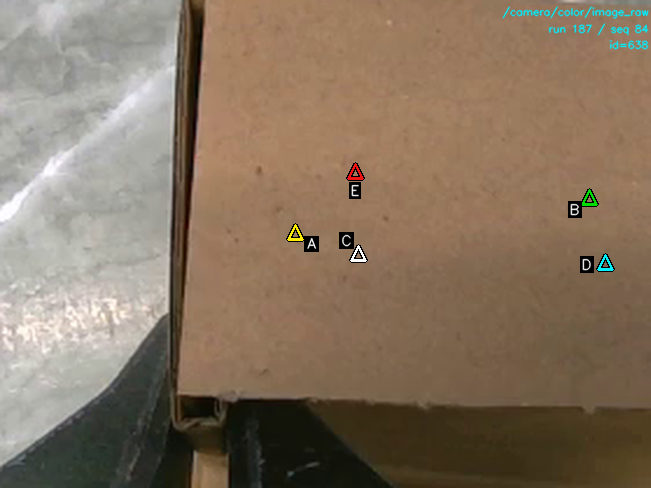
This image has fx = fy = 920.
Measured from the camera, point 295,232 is 9.8 cm away.
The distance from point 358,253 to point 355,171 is 1.0 cm.
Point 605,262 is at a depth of 9.9 cm.
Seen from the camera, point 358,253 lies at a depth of 9.7 cm.
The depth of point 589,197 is 10.2 cm.
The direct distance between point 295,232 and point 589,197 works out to 3.2 cm.
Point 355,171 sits 10.1 cm from the camera.
